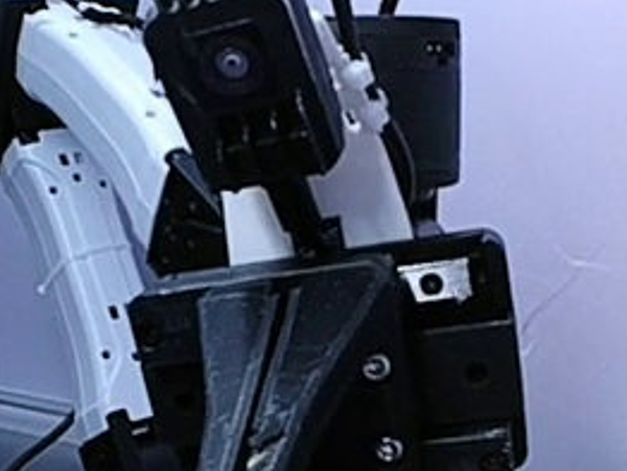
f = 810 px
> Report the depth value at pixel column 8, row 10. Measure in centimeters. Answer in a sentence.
Pixel column 8, row 10 lies at roughly 43.3 centimeters from the camera.
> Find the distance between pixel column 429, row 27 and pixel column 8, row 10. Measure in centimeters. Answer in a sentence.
Measured in 3D, the distance from pixel column 429, row 27 to pixel column 8, row 10 is 28.4 centimeters.
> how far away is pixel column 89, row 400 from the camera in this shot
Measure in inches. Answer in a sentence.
Along the camera's viewing axis, pixel column 89, row 400 is 18.0 inches out.
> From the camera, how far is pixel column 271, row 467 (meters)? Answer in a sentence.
The camera is separated from pixel column 271, row 467 by 0.142 meters.
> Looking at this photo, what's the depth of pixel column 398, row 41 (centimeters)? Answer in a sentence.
Pixel column 398, row 41 has a depth from the camera of 25.3 centimeters.
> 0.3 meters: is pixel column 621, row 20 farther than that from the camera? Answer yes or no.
yes
